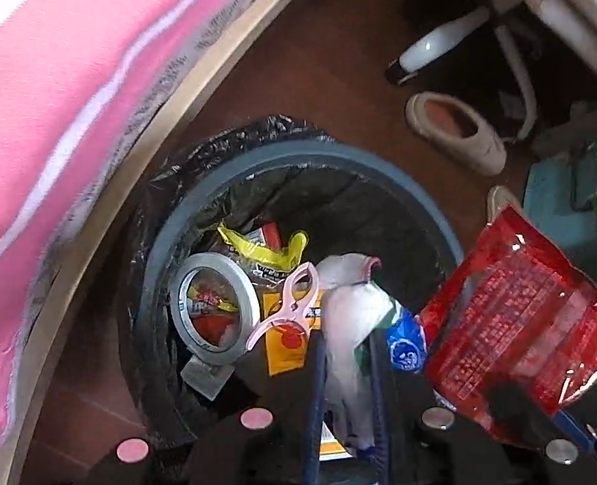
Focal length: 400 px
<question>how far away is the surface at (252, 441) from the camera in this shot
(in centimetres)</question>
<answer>7.1 centimetres</answer>
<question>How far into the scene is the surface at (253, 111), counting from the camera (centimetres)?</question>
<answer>59.6 centimetres</answer>
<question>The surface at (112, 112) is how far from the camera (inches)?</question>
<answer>6.6 inches</answer>
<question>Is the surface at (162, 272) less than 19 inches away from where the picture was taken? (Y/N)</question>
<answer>Y</answer>
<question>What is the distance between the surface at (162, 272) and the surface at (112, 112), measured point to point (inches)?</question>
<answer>4.0 inches</answer>
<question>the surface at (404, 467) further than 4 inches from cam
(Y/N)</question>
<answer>N</answer>
